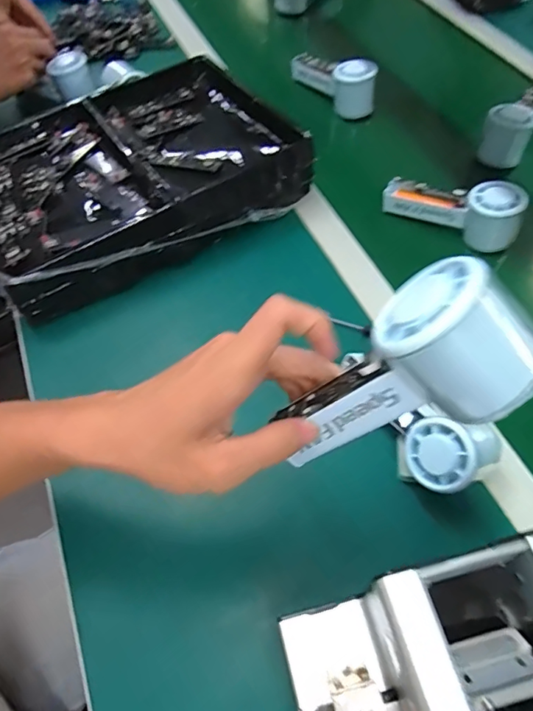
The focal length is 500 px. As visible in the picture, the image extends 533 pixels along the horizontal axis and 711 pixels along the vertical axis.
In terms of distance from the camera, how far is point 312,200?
0.62 meters

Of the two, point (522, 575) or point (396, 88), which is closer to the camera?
point (522, 575)

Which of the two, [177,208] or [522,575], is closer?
[522,575]

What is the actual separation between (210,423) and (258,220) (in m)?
0.40

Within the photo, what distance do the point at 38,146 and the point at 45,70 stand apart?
19.1 centimetres

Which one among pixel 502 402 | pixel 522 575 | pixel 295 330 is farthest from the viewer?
pixel 522 575

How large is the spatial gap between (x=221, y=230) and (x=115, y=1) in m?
0.72

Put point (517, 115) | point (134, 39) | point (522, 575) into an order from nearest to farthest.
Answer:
point (522, 575) < point (517, 115) < point (134, 39)

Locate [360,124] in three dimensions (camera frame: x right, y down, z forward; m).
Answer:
(0.141, -0.347, 0.753)

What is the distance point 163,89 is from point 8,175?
25.1 cm

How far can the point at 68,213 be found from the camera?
0.60 m

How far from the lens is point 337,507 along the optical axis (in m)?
0.45

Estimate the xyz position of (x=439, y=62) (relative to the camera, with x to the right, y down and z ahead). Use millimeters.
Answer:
(540, -915, 1567)

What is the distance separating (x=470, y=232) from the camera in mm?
585

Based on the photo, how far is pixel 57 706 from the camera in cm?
51.8

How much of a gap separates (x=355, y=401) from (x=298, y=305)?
59 millimetres

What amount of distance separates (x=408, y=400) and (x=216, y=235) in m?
0.39

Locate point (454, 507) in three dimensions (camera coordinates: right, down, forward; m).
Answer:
(0.156, 0.126, 0.415)

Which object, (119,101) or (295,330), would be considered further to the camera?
(119,101)

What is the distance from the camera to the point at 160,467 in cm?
25.8

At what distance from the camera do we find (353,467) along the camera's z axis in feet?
1.49

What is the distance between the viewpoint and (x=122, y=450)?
26.3 centimetres

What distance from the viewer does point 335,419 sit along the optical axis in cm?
27.3
